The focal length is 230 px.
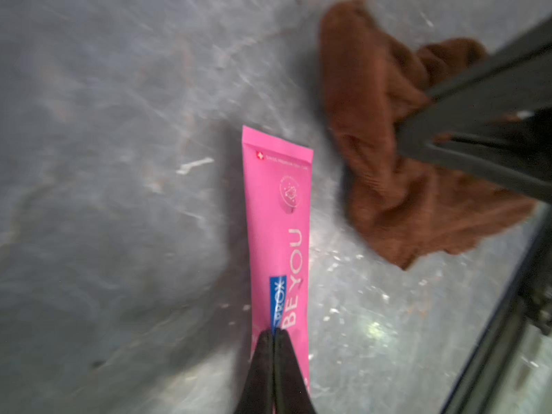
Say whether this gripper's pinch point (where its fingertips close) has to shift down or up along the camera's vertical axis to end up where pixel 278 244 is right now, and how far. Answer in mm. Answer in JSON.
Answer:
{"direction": "up", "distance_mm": 37}

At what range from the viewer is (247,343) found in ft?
0.380

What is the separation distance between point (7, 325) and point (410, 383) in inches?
8.89

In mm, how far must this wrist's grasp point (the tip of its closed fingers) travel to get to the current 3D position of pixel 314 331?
47

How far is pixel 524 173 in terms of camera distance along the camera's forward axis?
9.8 centimetres

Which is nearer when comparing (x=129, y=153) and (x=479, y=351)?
(x=129, y=153)

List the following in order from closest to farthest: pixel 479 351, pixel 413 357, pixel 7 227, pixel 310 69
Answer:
pixel 7 227
pixel 310 69
pixel 413 357
pixel 479 351

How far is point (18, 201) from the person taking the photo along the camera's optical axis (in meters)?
0.080

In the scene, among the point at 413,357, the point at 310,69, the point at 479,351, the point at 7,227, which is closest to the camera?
the point at 7,227

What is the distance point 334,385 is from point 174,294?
110 millimetres

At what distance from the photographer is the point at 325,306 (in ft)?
0.446

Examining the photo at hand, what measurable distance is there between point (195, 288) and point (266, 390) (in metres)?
0.055

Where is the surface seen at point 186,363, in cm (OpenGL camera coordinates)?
(-4.0, -6.6, -10.4)

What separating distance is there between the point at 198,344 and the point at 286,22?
157 millimetres

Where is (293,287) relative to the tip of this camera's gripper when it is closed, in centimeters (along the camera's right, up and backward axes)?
(0.9, 1.8, -0.5)

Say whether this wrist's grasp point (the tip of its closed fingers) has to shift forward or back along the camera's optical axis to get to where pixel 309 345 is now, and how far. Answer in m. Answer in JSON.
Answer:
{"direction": "forward", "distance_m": 0.037}

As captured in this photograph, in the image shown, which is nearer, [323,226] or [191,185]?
[191,185]

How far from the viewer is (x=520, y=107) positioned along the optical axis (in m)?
0.082

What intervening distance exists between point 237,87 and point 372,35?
61 mm

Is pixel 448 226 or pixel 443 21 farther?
pixel 443 21

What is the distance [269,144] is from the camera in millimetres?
104

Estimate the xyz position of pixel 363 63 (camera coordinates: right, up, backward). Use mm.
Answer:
(35, 53, -93)

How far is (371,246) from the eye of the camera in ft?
0.458

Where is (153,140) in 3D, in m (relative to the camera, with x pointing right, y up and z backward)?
(-0.052, 0.026, -0.097)

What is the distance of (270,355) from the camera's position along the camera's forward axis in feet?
0.252

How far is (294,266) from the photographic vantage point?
0.101m
